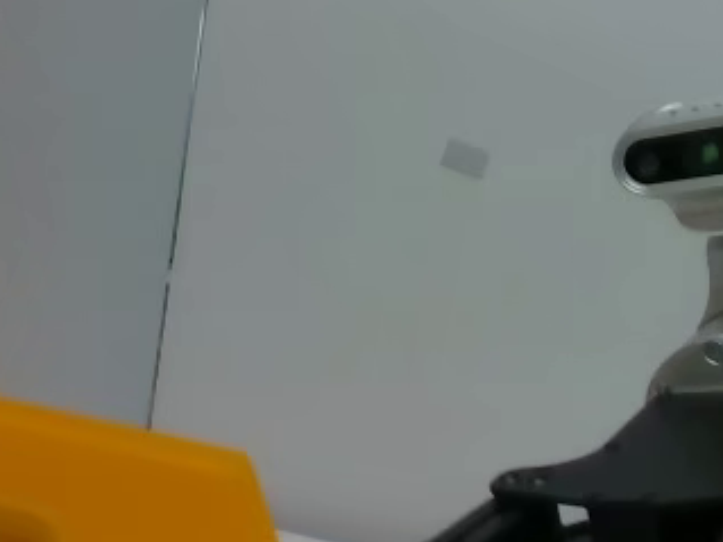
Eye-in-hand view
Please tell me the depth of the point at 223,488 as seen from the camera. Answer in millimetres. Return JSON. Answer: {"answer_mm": 573}
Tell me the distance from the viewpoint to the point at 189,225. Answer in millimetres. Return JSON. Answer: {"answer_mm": 974}
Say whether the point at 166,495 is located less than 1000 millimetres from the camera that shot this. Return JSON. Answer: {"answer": true}
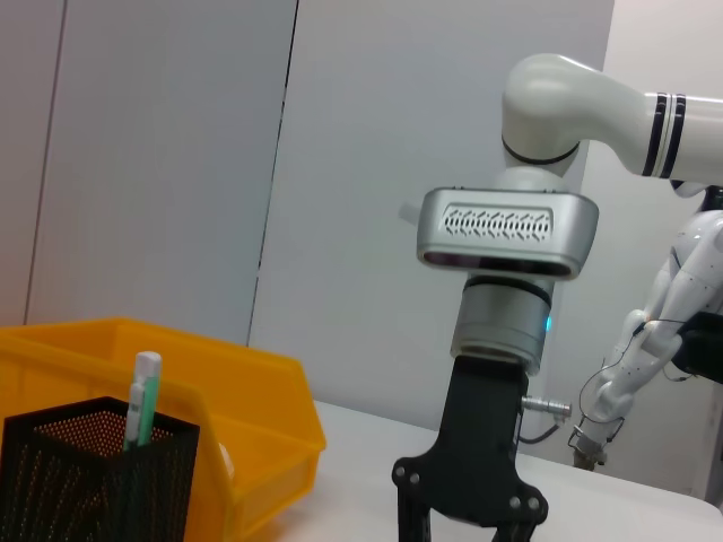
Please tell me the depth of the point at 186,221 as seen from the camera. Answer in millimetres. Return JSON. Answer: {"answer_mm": 774}
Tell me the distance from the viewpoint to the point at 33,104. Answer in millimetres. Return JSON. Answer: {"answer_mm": 545}
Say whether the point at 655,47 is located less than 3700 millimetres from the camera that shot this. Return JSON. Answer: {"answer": true}
